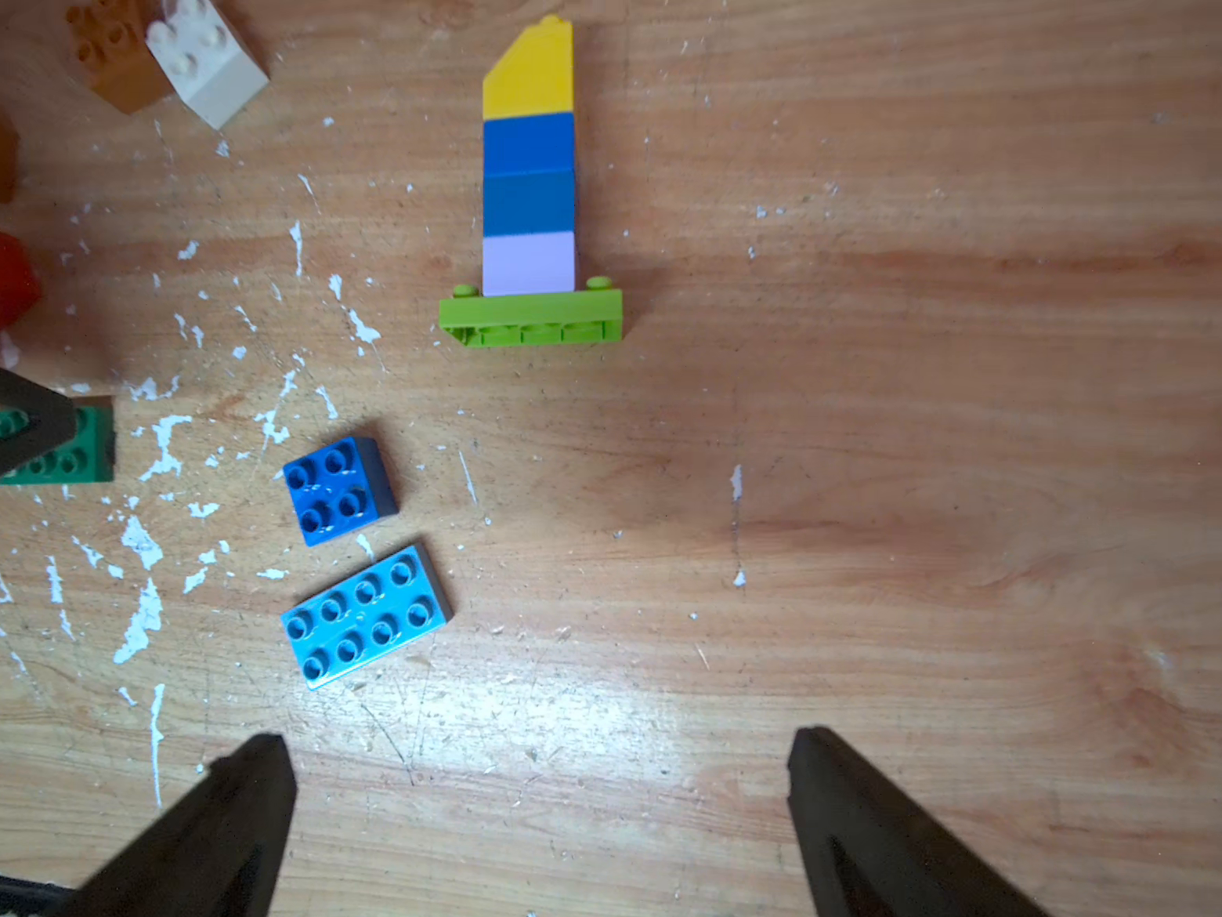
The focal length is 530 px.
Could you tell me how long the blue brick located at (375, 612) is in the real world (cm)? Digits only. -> 7
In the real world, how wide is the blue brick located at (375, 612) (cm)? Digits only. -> 3
